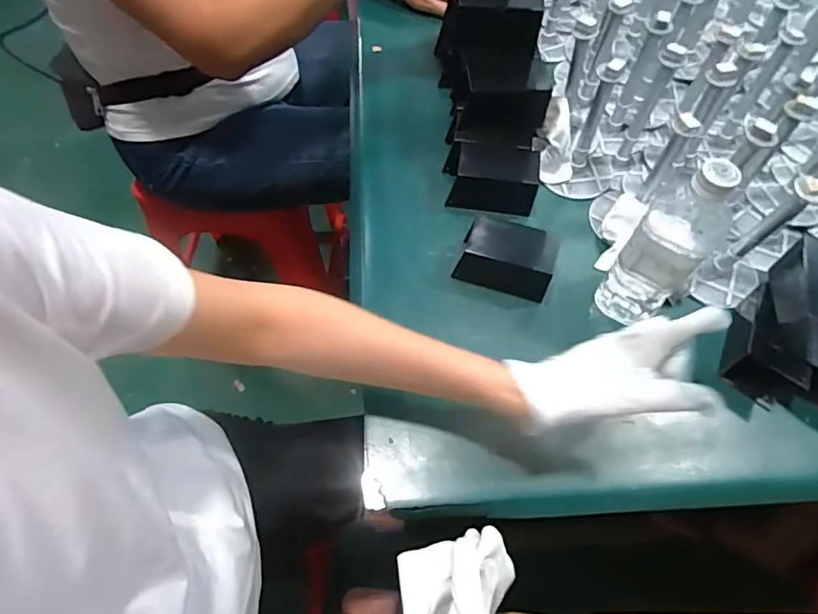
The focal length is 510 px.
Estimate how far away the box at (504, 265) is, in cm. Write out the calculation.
Edges: (463, 244), (553, 270)
Real size ≈ 10.2 cm
Size in pixels = √((553 − 463)² + (270 − 244)²) = 94 px
Distance = focal length × real size / size in pixels = 510 × 10.2 / 94 = 55.3 cm
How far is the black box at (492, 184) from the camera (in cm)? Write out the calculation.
Edges: (451, 173), (538, 184)
Real size ≈ 10.6 cm
Size in pixels = √((538 − 451)² + (184 − 173)²) = 88 px
Distance = focal length × real size / size in pixels = 510 × 10.6 / 88 = 61.4 cm
